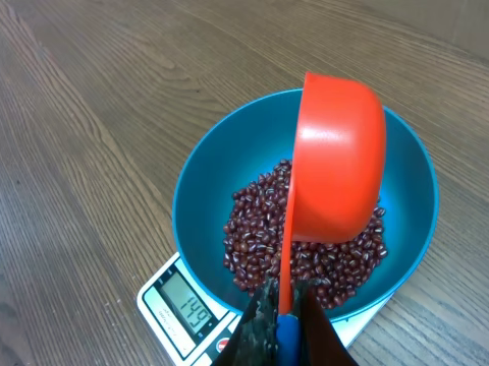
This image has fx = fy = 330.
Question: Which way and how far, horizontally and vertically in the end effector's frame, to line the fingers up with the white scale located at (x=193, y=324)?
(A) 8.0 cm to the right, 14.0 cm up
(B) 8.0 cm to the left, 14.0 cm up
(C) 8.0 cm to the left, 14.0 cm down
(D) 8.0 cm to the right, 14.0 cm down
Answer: (C)

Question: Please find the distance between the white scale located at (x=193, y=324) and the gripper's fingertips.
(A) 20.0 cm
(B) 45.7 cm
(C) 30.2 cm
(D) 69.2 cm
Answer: (A)

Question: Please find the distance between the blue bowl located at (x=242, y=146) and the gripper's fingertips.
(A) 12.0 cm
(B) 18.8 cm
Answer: (B)

